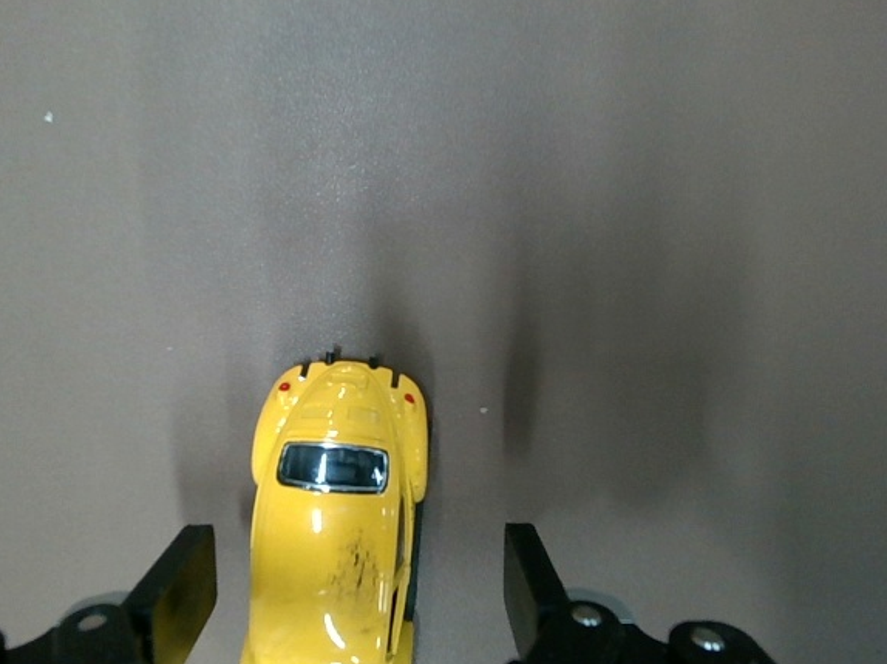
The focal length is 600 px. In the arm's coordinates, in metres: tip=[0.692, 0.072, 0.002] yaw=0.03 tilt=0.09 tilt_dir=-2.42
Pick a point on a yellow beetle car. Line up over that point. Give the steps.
Yellow beetle car: pixel (340, 522)
Where the gripper would land: (359, 546)
Error right in the image ~ 0.000 m
Error up in the image ~ 0.021 m
Image right, in the arm's axes = (cos(yaw), sin(yaw)) = (cos(0.03), sin(0.03)) = (1.000, 0.030)
Image up, in the arm's axes = (-sin(yaw), cos(yaw)) = (-0.030, 1.000)
Move = error right * image right + error up * image up = 0.000 * (1.000, 0.030) + 0.021 * (-0.030, 1.000) = (-0.001, 0.021) m
New position = tip + move = (0.692, 0.072) + (-0.001, 0.021) = (0.691, 0.093) m
Length of the move = sqrt((-0.001)**2 + 0.021**2) = 0.021 m
Lined up before the move (within 0.02 m)? 0.021 >= 0.02, so no
